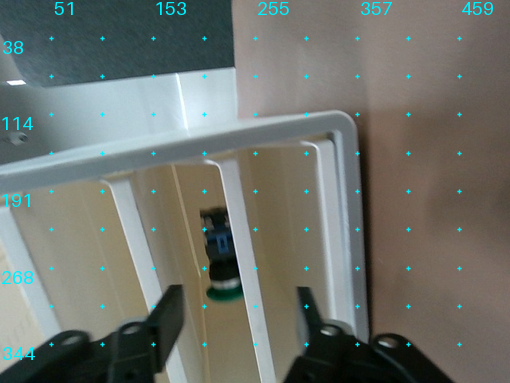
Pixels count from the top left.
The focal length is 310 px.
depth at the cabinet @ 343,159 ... 20.9 centimetres
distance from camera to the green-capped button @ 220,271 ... 25.0 centimetres
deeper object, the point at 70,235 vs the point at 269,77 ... the point at 269,77
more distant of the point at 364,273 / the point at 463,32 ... the point at 364,273
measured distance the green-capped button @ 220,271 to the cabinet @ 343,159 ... 12.8 centimetres
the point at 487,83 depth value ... 11.9 centimetres
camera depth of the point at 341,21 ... 21.2 centimetres
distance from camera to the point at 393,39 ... 16.6 centimetres
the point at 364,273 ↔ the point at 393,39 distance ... 16.1 centimetres
